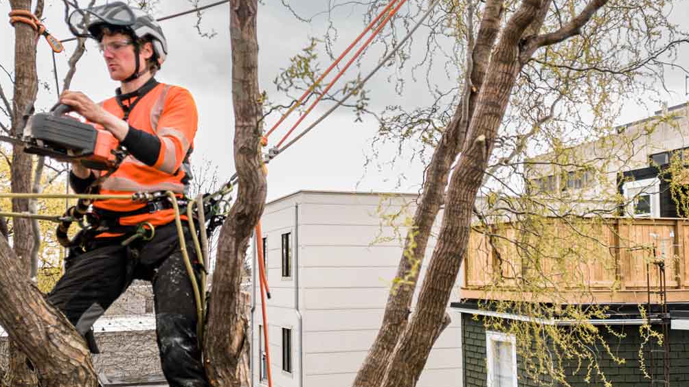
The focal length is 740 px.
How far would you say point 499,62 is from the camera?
4106 mm

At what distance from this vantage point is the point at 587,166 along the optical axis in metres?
7.35

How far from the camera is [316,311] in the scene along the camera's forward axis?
56.4ft

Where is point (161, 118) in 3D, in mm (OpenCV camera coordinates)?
(-789, -324, 3167)

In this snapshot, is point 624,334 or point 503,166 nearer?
point 503,166

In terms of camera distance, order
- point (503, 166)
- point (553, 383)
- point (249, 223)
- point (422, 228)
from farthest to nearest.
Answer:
point (553, 383)
point (503, 166)
point (422, 228)
point (249, 223)

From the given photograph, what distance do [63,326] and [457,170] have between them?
7.17 feet

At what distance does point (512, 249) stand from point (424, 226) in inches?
244

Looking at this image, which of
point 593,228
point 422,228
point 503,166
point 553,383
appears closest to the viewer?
point 422,228

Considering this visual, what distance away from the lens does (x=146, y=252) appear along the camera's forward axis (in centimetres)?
324

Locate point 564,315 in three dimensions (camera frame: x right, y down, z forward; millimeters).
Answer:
(2962, 1646, 10056)

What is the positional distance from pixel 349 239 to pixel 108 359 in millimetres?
10427

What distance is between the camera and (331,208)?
1734 cm

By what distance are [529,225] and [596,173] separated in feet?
4.14

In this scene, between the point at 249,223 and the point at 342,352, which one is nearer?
the point at 249,223

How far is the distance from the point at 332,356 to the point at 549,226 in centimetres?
1097

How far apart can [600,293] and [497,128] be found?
23.7ft

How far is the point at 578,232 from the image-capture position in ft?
22.4

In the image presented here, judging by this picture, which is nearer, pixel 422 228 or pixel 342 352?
pixel 422 228

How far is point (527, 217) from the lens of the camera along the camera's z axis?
6.52m

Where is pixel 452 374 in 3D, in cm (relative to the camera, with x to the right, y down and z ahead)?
(253, 427, 1741)

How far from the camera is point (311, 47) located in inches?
111

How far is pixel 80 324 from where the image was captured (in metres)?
3.25
